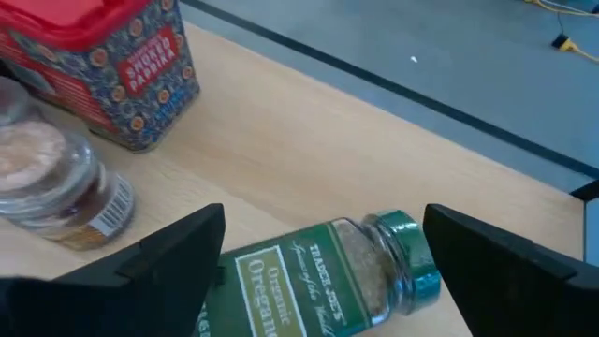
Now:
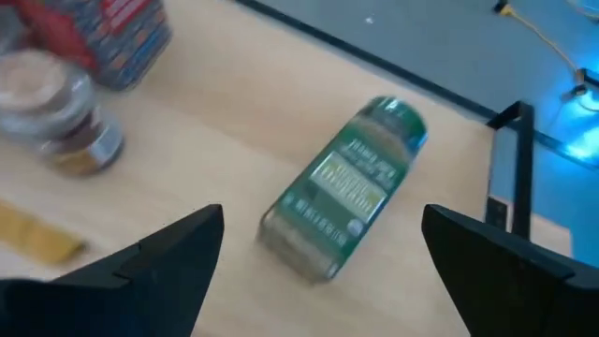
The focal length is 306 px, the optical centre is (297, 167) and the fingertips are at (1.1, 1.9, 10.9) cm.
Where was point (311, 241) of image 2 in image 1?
out of view
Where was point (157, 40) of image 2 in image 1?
[182, 98]
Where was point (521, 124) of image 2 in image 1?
out of view
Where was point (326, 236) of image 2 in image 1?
out of view
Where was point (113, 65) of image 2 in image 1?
[132, 126]
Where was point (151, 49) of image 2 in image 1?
[175, 107]
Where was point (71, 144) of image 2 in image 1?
[69, 220]
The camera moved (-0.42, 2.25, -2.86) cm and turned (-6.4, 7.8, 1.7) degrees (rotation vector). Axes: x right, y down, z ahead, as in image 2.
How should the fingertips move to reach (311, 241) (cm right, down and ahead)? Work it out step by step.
Same point in image 1: out of view, so can't triangulate
Estimated depth ~ 13.5 cm
Right of the camera = (x - centre x) * depth / focal length = (311 - 297) * 13.5 / 306 = 0.6 cm
Down from the camera = (y - centre y) * depth / focal length = (241 - 167) * 13.5 / 306 = 3.3 cm
Offset = (right, down, depth) - fingertips = (0.6, 3.3, 13.5) - (1.1, 1.9, 10.9) = (-0.5, 1.4, 2.6) cm
Between the fingers? no
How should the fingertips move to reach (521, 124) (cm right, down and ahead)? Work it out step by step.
Same point in image 1: out of view, so can't triangulate
Estimated depth ~ 20.6 cm
Right of the camera ~ 15.3 cm
Down from the camera ~ -2.9 cm
Offset = (right, down, depth) - fingertips = (15.3, -2.9, 20.6) - (1.1, 1.9, 10.9) = (14.2, -4.8, 9.7) cm
Between the fingers? no
